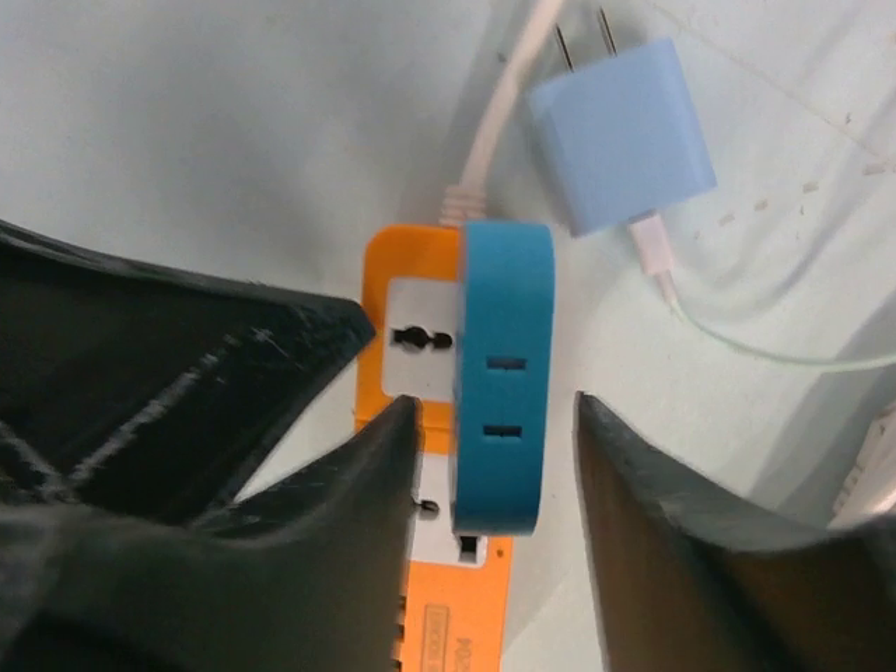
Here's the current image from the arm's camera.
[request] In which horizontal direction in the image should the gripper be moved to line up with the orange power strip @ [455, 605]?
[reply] left
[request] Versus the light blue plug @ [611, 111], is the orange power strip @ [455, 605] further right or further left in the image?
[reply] left
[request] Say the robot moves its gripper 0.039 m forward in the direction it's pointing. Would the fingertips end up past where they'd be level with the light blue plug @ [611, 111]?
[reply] nope
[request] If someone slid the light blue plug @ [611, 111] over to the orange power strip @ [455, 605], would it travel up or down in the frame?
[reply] down
